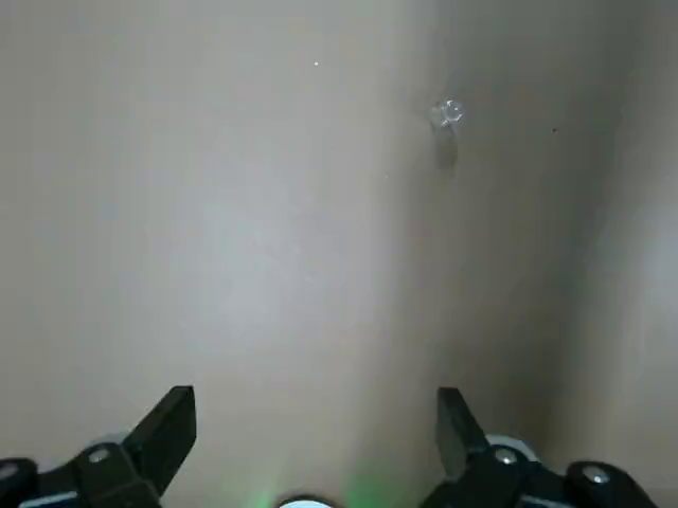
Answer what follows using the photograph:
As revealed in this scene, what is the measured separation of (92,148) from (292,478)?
1.973 ft

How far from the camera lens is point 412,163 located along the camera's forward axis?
56.8cm

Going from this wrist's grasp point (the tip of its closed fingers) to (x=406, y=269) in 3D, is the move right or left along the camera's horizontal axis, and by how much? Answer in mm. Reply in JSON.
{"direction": "right", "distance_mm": 104}

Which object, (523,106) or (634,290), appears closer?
(523,106)

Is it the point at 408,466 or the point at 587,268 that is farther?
the point at 408,466

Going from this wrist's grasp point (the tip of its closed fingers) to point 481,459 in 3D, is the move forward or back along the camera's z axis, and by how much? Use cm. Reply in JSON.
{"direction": "back", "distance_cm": 6.0}

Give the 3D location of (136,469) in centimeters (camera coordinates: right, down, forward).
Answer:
(-5.3, 5.4, 10.6)

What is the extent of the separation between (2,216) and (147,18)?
35.0 centimetres

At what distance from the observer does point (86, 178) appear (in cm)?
57.4

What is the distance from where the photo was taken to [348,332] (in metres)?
0.628

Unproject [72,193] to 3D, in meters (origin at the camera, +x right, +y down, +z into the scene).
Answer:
(-0.381, -0.095, 0.578)

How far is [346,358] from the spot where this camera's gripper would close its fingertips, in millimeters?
494

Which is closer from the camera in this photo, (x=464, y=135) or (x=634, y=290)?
(x=464, y=135)

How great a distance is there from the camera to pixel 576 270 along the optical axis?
0.604 metres

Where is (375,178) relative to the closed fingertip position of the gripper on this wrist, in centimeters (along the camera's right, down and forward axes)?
(5.7, -16.4, 41.7)

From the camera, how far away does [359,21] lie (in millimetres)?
525

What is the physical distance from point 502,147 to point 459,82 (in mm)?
107

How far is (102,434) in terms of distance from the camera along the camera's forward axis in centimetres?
67.3

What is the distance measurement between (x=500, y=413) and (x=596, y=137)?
0.439 metres

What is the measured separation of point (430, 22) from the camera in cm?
52.5

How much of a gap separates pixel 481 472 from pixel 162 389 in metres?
0.665

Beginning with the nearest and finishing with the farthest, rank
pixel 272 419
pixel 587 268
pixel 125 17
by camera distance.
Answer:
pixel 125 17, pixel 587 268, pixel 272 419

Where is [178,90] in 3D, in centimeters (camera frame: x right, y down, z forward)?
(-21.7, -22.7, 54.5)

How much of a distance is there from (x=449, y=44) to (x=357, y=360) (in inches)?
18.28

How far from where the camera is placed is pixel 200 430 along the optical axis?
67.0 centimetres

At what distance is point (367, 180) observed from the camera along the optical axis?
0.573m

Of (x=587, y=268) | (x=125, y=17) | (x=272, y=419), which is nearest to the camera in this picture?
(x=125, y=17)
